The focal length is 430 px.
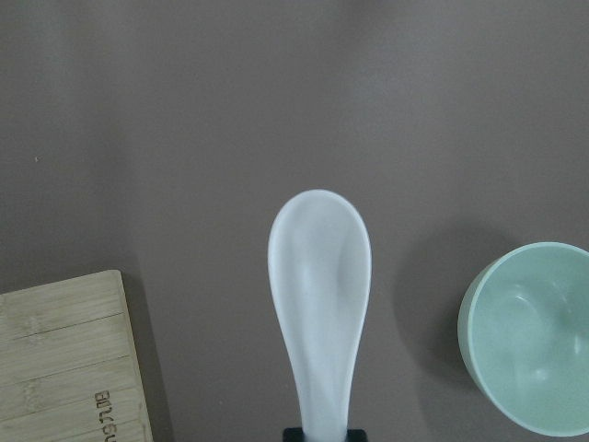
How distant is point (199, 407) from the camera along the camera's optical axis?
1.058 feet

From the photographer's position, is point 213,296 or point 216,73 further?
point 216,73

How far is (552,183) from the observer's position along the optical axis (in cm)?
38.2

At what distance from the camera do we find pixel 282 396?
330 millimetres

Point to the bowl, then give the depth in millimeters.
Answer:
[534,336], 349 millimeters

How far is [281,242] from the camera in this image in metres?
0.175

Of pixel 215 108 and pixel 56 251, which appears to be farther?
pixel 215 108

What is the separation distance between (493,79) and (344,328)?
0.338 metres

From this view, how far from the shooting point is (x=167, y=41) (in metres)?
0.366

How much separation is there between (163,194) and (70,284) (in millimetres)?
95

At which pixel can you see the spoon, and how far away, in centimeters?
(321, 295), 15.5 centimeters

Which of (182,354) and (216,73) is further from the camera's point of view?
(216,73)

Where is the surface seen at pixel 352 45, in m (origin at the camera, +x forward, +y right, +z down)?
(0.383, 0.051, -0.159)

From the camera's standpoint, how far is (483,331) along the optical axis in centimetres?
34.4

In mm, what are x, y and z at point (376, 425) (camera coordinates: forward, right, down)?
(332, 63, 157)

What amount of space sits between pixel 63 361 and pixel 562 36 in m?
0.515

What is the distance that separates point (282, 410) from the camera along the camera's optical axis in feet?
1.076

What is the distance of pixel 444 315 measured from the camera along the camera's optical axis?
35.1cm

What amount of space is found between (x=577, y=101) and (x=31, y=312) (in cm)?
49.4
